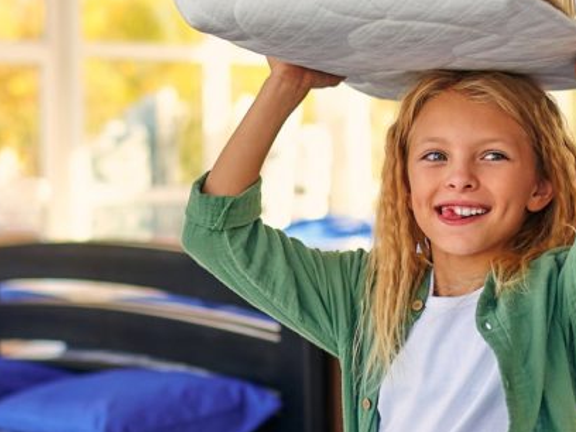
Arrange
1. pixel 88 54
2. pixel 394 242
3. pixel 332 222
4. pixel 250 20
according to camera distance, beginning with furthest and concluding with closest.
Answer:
pixel 88 54 → pixel 332 222 → pixel 394 242 → pixel 250 20

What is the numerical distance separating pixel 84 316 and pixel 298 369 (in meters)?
0.77

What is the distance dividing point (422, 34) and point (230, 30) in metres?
0.19

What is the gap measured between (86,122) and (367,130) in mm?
1584

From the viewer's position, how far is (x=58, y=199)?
7824 mm

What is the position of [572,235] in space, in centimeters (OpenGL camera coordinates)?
(30, -2, -152)

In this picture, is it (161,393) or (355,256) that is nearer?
(355,256)

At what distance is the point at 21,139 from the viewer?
7709mm

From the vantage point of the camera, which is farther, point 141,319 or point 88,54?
point 88,54

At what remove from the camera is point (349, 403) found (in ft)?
5.13

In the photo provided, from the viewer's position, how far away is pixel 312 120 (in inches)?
324

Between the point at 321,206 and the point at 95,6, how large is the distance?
64.3 inches

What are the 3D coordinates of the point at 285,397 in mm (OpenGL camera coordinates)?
(-4, -329, -2619)

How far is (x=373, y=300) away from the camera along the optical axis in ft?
5.18

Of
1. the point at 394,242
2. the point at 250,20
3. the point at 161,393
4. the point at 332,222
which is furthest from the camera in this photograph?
the point at 332,222

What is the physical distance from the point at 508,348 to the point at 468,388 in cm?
9

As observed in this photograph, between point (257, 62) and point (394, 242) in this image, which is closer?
point (394, 242)

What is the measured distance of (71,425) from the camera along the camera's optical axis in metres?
2.58

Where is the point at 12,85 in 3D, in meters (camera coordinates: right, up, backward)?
(-1.44, 0.68, -7.63)

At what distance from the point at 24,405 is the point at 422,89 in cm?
145

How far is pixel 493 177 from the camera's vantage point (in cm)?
146

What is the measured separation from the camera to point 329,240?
18.3ft

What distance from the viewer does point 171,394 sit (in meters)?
2.60
